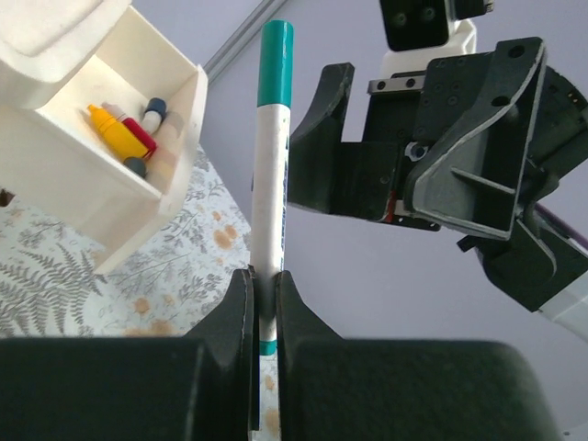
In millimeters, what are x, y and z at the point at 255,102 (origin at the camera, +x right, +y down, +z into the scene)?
(-82, -252, 842)

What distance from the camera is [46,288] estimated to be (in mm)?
391

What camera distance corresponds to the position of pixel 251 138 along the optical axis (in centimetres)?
85.4

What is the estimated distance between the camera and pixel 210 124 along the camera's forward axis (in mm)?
892

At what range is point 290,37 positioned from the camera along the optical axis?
0.143 metres

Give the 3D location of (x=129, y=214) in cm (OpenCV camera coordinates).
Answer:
(-11.0, -0.4, 25.6)

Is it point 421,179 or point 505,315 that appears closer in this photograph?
point 421,179

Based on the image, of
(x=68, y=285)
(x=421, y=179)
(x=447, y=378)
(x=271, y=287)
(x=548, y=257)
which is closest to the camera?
(x=447, y=378)

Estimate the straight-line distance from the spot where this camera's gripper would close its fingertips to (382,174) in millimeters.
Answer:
124

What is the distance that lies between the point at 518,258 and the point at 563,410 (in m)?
0.553

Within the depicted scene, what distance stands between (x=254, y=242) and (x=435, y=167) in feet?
0.263

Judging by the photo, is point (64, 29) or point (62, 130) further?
point (64, 29)

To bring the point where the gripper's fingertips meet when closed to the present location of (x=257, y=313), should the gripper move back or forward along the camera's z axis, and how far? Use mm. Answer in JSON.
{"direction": "back", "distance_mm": 51}

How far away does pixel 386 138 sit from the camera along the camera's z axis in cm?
26.5

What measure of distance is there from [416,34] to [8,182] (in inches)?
10.76

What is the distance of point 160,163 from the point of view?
319 mm

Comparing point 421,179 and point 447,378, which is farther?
point 421,179

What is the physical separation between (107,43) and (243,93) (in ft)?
1.527

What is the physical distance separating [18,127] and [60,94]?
0.449ft

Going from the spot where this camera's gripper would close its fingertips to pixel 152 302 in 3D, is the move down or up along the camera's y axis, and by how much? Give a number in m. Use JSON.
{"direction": "down", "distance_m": 0.083}

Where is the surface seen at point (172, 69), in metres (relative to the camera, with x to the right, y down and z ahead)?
(-0.133, -0.165, 0.424)

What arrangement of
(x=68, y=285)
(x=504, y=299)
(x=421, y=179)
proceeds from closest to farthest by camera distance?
(x=421, y=179) < (x=68, y=285) < (x=504, y=299)

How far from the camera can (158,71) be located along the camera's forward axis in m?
0.424

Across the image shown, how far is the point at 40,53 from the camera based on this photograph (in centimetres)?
20.2

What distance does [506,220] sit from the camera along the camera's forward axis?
0.194 m

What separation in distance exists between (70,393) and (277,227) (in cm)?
11.2

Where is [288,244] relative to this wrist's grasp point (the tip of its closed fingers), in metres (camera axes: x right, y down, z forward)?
(-0.002, 0.031, 0.690)
